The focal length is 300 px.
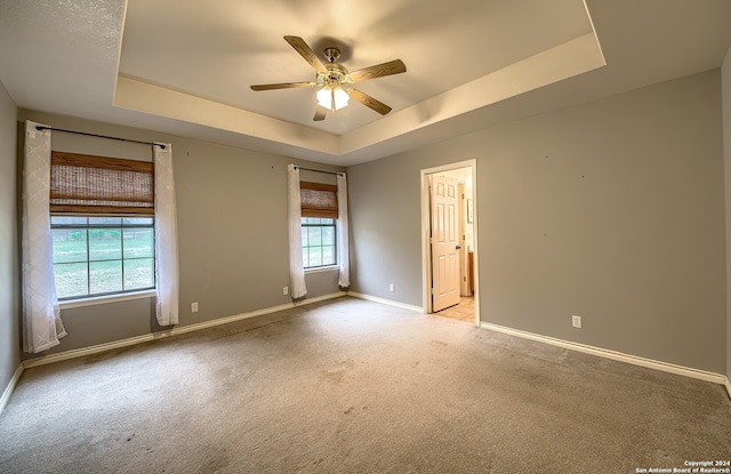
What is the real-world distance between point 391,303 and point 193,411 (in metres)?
3.29

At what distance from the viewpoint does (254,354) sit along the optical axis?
314 cm

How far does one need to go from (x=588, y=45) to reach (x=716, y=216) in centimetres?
170

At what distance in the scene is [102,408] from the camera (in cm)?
223

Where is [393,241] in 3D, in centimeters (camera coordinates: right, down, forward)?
(46, 8, 492)

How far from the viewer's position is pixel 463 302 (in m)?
5.21

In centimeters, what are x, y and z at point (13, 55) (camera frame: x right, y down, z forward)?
(-241, -124, 204)

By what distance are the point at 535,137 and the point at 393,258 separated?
8.54 ft

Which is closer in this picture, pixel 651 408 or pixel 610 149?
pixel 651 408

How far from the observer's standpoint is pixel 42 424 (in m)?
2.05

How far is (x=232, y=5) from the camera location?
1989 mm

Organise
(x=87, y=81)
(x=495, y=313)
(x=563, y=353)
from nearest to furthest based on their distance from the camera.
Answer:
(x=87, y=81) → (x=563, y=353) → (x=495, y=313)

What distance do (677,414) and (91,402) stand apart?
4.23 meters

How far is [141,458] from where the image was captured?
1.72m

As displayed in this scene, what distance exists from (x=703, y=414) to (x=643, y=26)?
2554mm

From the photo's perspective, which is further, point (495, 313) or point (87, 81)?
point (495, 313)

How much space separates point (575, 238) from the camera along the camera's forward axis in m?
3.05

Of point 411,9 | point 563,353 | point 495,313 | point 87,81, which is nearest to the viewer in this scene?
point 411,9

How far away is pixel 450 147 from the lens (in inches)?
161

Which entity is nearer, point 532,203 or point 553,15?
point 553,15

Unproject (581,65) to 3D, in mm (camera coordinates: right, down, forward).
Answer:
(1733, -1372, 2383)

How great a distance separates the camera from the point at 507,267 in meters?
3.57

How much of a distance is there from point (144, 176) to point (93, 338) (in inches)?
74.5
